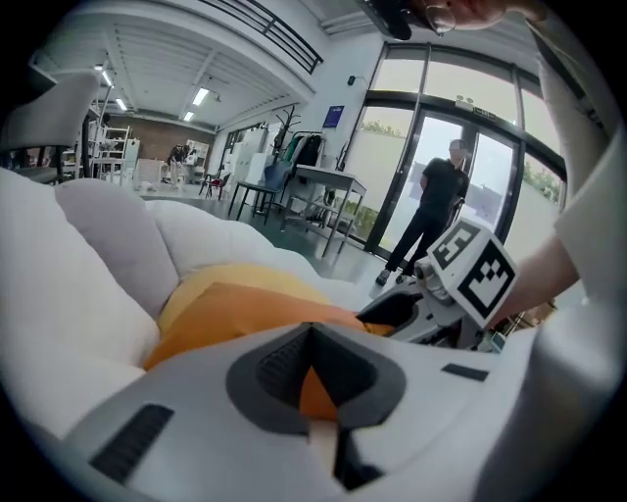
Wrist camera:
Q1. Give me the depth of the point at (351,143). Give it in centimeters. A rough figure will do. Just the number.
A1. 219

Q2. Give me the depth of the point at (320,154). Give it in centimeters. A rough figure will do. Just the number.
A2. 193

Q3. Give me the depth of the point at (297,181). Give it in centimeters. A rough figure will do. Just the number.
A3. 156

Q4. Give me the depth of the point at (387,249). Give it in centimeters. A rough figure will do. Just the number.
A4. 208

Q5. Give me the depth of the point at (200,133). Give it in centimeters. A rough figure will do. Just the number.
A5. 398

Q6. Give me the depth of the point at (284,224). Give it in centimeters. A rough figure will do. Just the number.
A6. 171

